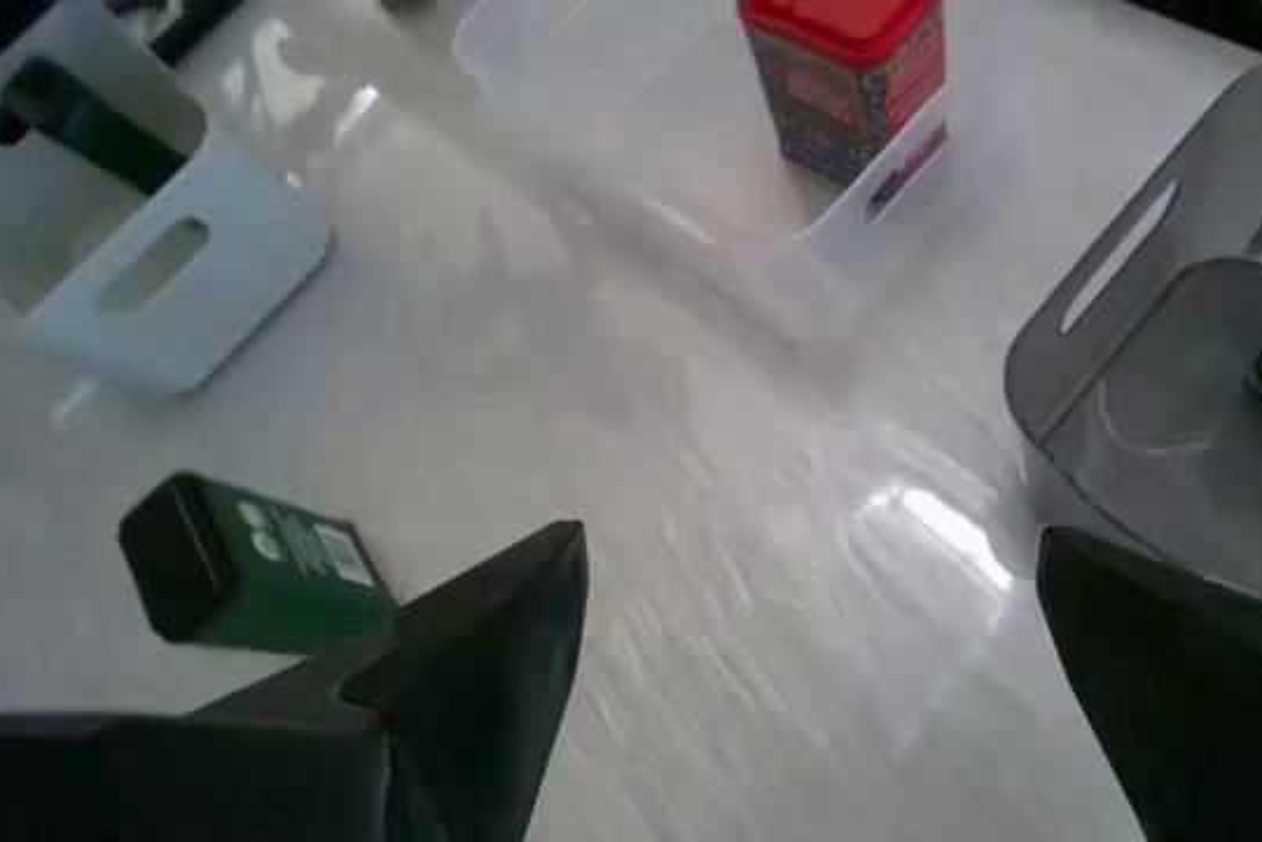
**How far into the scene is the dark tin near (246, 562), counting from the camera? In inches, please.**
9.8

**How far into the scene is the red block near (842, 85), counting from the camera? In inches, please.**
10.4

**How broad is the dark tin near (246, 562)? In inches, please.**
2.2

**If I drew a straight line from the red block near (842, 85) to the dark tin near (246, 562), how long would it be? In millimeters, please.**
259

